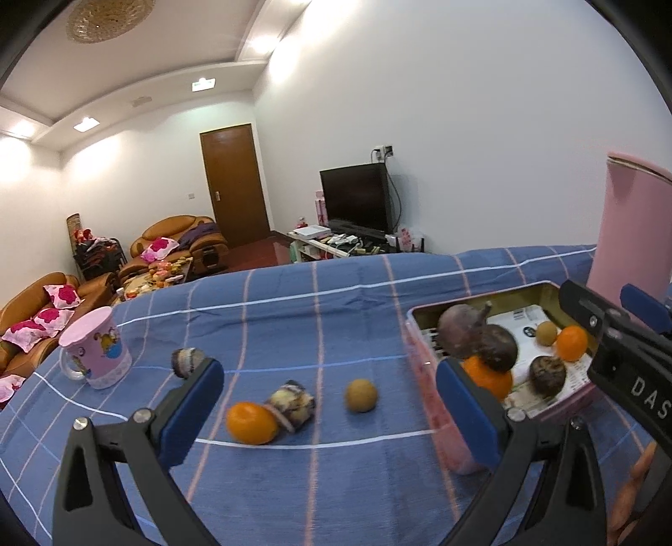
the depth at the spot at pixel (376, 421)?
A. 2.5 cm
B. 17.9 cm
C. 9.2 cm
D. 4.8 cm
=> B.
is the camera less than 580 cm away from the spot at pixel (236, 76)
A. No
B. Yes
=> B.
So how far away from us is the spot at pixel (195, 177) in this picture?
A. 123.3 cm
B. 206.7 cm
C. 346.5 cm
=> C.
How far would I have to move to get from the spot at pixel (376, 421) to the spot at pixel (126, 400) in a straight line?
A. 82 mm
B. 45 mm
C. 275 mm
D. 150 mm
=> C.
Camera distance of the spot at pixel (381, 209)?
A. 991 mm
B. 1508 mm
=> B.
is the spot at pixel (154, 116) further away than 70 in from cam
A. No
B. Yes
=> B.
